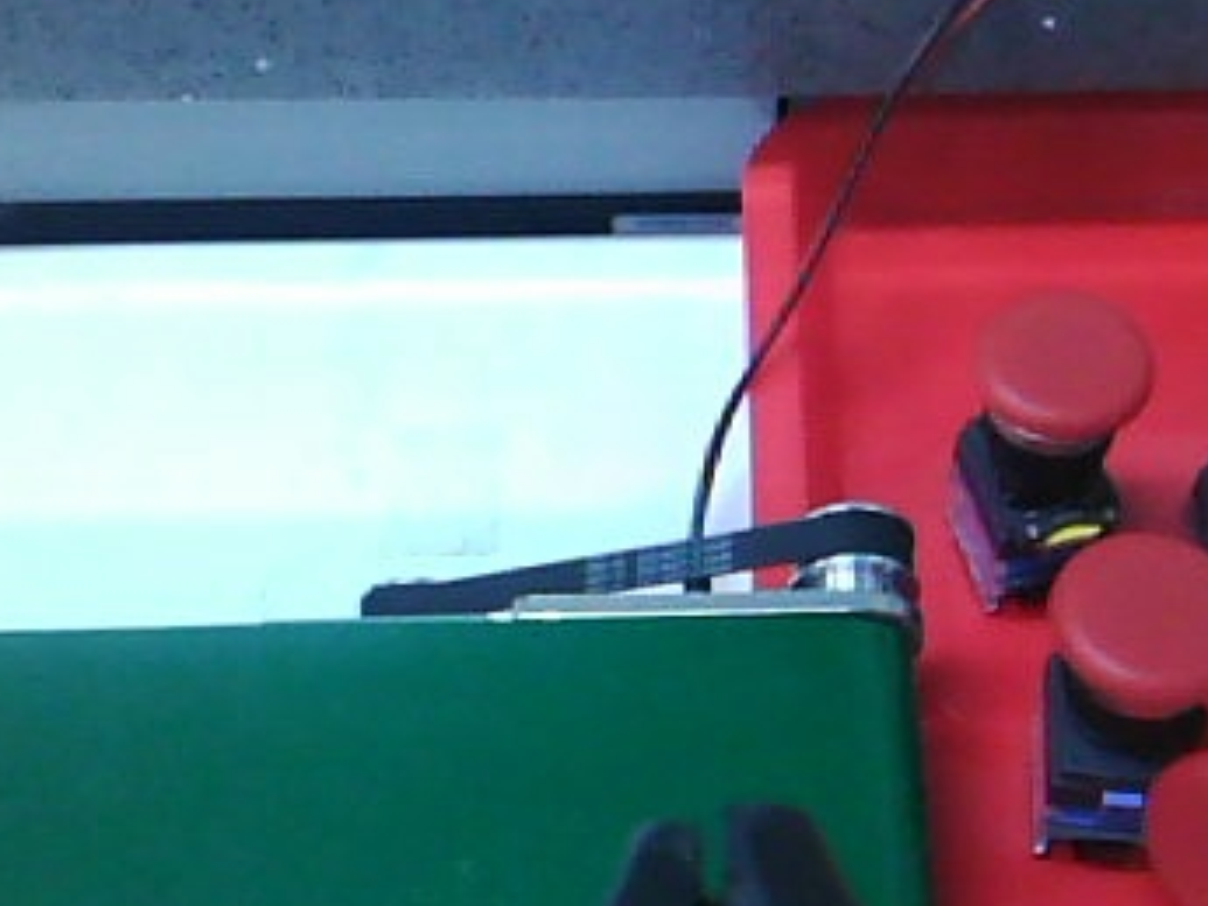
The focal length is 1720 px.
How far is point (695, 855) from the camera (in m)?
0.11
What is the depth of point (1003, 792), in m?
0.39
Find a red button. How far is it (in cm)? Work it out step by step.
Position in the image: (1153, 620)
Opposite edges: (1100, 544), (1203, 698)
Size in pixels = sqrt((1203 - 1100)^2 + (698 - 544)^2) = 185 px
True size: about 3.6 cm
Depth = focal length * true size / size in pixels = 1720 * 3.6 / 185 = 33.5 cm
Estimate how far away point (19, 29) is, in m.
0.43
